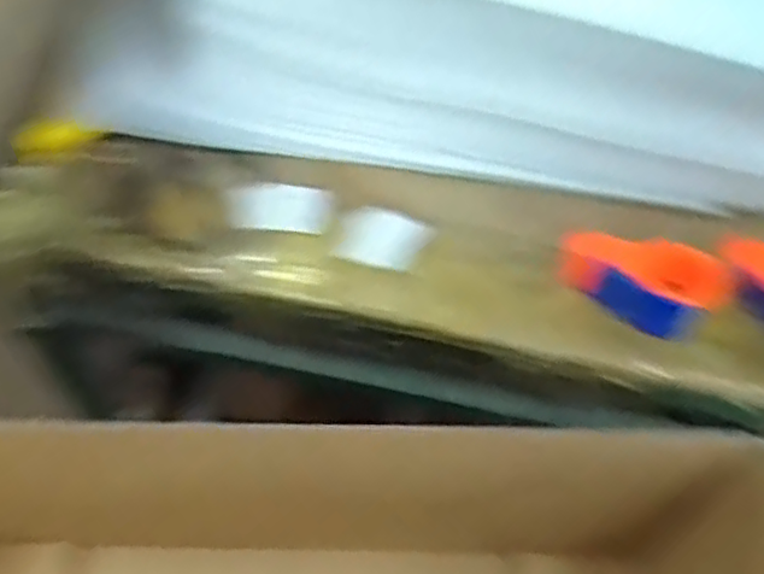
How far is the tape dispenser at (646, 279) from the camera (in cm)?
89.1
